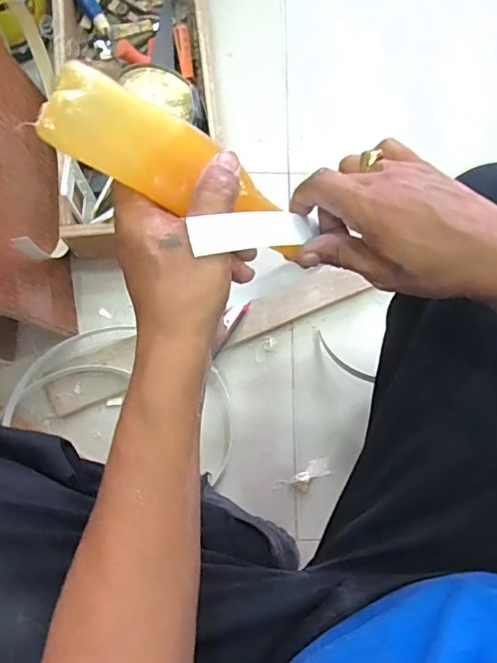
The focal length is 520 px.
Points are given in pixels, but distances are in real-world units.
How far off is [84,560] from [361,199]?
265 mm

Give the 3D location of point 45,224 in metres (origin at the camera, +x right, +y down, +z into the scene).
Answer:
(-0.302, -0.159, 0.771)

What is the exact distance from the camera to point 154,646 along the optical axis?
0.282 meters

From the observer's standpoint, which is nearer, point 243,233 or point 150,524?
point 150,524

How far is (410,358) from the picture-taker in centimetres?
42.4

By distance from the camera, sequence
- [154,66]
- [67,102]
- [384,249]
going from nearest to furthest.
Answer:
[67,102], [384,249], [154,66]

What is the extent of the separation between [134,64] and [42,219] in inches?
11.68

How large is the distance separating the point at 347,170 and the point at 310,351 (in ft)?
1.585

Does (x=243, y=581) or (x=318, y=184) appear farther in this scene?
(x=243, y=581)

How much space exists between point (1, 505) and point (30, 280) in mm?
411

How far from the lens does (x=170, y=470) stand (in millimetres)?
298

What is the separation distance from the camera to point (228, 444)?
780 mm

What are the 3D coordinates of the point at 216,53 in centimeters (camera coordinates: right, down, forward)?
(-5.8, -50.2, 93.4)

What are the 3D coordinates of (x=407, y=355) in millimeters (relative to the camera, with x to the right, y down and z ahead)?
(131, 20, 426)

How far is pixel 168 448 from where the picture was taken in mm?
298

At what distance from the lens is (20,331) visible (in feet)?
2.586

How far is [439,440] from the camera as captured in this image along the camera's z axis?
0.402 meters

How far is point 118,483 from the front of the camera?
0.950 feet

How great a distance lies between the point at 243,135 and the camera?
2.916 ft

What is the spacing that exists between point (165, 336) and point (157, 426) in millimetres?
52

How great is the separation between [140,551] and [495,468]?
264 mm

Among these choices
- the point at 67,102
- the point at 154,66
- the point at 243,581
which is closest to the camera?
the point at 67,102
